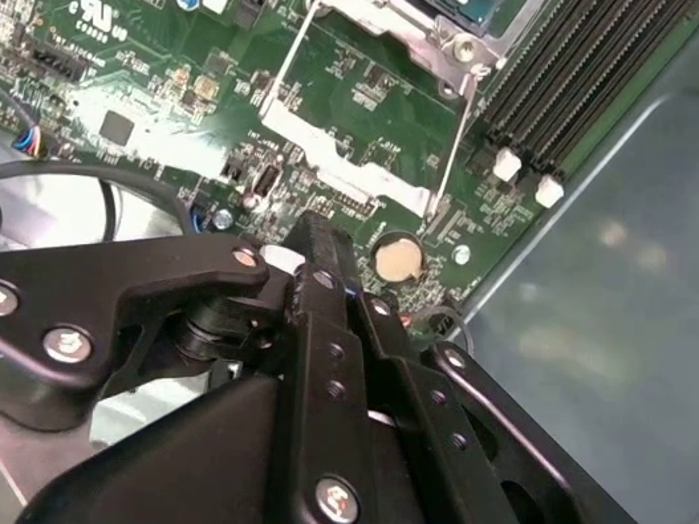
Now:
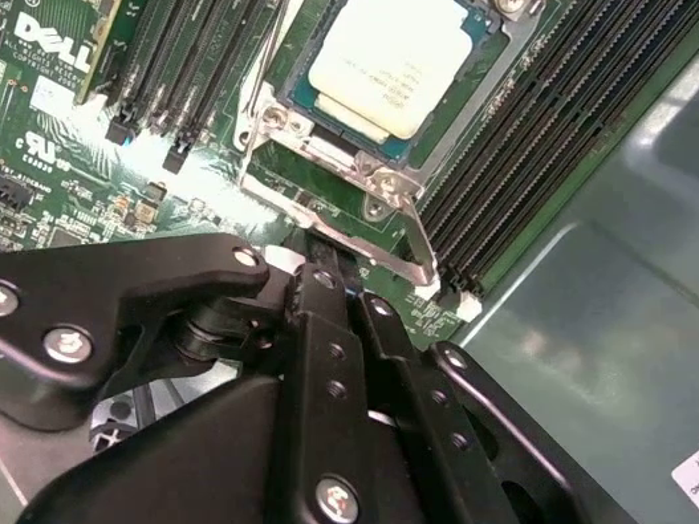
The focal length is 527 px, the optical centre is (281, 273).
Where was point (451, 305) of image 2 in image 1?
[531, 187]
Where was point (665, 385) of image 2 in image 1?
out of view
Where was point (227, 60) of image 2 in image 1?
out of view
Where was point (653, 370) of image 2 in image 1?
out of view
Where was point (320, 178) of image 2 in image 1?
[393, 49]
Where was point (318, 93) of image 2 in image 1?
out of view
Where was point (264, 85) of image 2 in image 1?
out of view
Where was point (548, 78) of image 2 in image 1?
out of view
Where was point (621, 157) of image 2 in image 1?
out of view
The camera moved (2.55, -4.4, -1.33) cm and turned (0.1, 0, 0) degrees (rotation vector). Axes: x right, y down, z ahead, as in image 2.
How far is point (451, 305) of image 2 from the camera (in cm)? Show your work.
Same point in image 1: (531, 187)
Lens distortion: small
With the camera's turn undone = (531, 187) rotated by (-0.1, 0, 0) degrees = (531, 188)
Shift in y = 188 - 305 = -117 px
Pixels from centre = 188 - 273 = -85 px
Depth = (focal length * move down - pixels from centre * move ahead) / shift = (527 * (-4.4) - (-85) * (-1.33)) / (-117) = (-2318.8 - 113.05) / (-117) = -2431.85 / (-117) = 20.8 cm
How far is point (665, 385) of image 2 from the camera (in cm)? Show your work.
Same point in image 1: out of view, so can't triangulate
Depth: about 14.1 cm
